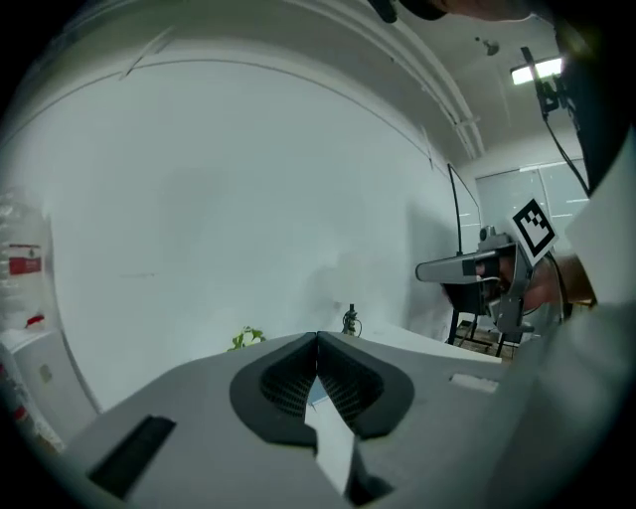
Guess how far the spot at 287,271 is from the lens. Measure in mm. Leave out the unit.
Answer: 555
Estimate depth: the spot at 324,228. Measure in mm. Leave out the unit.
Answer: 635
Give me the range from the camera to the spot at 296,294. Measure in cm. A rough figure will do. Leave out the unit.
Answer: 57
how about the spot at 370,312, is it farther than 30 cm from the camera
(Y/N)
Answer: Y
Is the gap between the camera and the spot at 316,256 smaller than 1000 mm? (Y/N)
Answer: Y
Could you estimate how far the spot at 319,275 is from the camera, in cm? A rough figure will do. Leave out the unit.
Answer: 62
